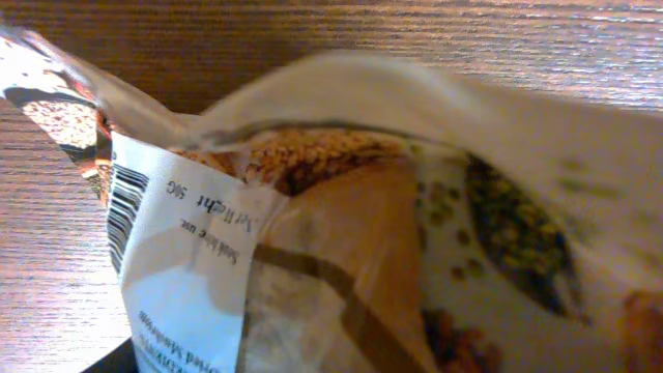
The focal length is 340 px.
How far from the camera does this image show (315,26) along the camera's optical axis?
66 millimetres

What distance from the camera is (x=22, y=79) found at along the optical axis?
0.070 meters

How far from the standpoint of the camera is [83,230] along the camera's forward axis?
9.2 centimetres

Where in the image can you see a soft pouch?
[414, 208]

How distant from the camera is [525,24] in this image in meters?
0.064

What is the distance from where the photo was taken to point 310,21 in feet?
0.216

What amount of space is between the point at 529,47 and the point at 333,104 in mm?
41

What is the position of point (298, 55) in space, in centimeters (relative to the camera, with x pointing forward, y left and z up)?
(6.9, 0.7, 2.7)

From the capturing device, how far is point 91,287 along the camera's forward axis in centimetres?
10.2

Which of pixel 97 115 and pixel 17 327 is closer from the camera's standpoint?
pixel 97 115

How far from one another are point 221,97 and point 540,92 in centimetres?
6.8

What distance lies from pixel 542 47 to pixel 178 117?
0.077m

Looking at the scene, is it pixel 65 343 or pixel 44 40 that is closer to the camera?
pixel 44 40

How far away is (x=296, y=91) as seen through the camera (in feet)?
0.233

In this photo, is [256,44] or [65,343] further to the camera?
[65,343]

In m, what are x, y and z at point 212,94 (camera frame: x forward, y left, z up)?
(0.073, 0.026, 0.020)

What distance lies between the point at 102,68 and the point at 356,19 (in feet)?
0.180

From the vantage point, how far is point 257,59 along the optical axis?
2.73 inches
